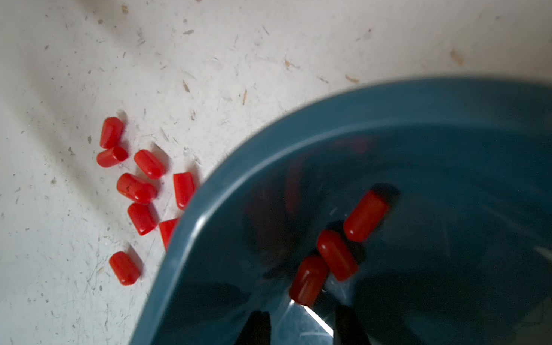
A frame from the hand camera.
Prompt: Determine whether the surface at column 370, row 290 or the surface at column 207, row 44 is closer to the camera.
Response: surface at column 370, row 290

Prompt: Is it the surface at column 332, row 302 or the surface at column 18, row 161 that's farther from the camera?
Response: surface at column 18, row 161

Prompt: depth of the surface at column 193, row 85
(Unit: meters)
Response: 0.132

